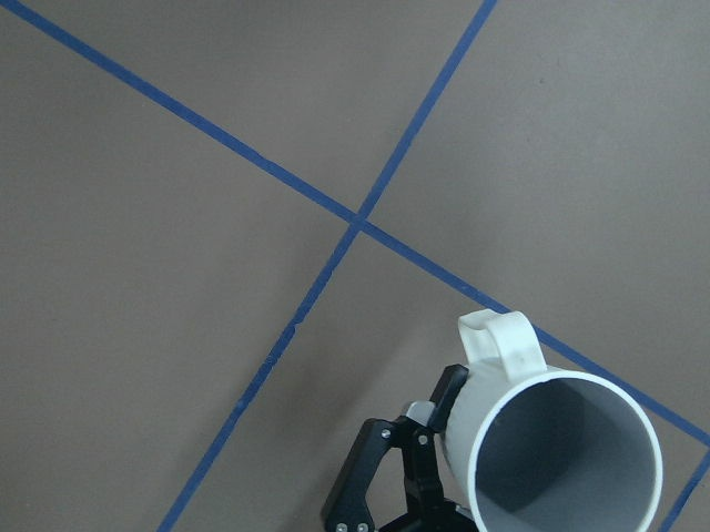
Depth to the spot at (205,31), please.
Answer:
Approximately 41.9 cm.
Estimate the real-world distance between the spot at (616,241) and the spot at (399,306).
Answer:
The distance is about 20.0 cm.
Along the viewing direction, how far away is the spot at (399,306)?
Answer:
Depth: 44.3 cm.
